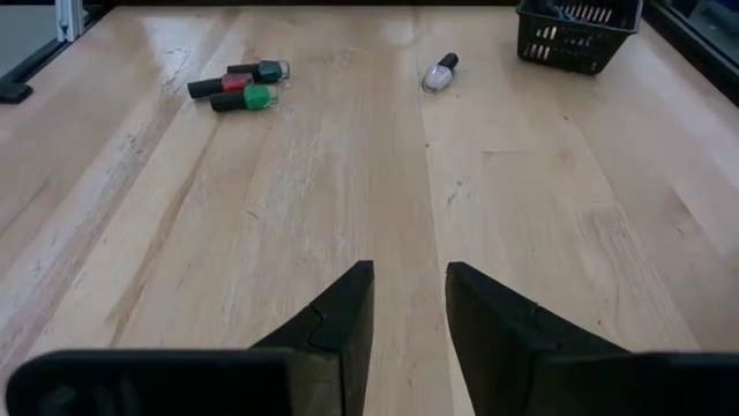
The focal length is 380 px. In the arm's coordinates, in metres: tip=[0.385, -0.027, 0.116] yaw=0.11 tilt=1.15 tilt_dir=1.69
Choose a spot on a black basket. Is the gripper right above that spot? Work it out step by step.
Black basket: pixel (577, 28)
Where the gripper would land: (398, 403)
Offset right in the image ≈ 0.183 m
Offset up in the image ≈ 0.311 m
Image right, in the arm's axes = (cos(yaw), sin(yaw)) = (cos(0.11), sin(0.11)) = (0.994, 0.110)
Image up, in the arm's axes = (-sin(yaw), cos(yaw)) = (-0.110, 0.994)
Move = offset right × image right + offset up × image up = 0.183 × (0.994, 0.110) + 0.311 × (-0.110, 0.994) = (0.148, 0.329) m
New position = tip + move = (0.385, -0.027) + (0.148, 0.329) = (0.533, 0.302) m
Distance to move = √(0.148² + 0.329²) = 0.361 m
Lined up (within 0.02 m)? 0.361 ≥ 0.02, so no
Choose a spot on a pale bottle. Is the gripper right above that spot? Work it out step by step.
Pale bottle: pixel (439, 73)
Where the gripper would land: (398, 403)
Offset right in the image ≈ 0.053 m
Offset up in the image ≈ 0.297 m
Image right, in the arm's axes = (cos(yaw), sin(yaw)) = (cos(0.11), sin(0.11)) = (0.994, 0.110)
Image up, in the arm's axes = (-sin(yaw), cos(yaw)) = (-0.110, 0.994)
Move = offset right × image right + offset up × image up = 0.053 × (0.994, 0.110) + 0.297 × (-0.110, 0.994) = (0.020, 0.301) m
New position = tip + move = (0.385, -0.027) + (0.020, 0.301) = (0.405, 0.274) m
Distance to move = √(0.020² + 0.301²) = 0.302 m
Lined up (within 0.02 m)? 0.302 ≥ 0.02, so no
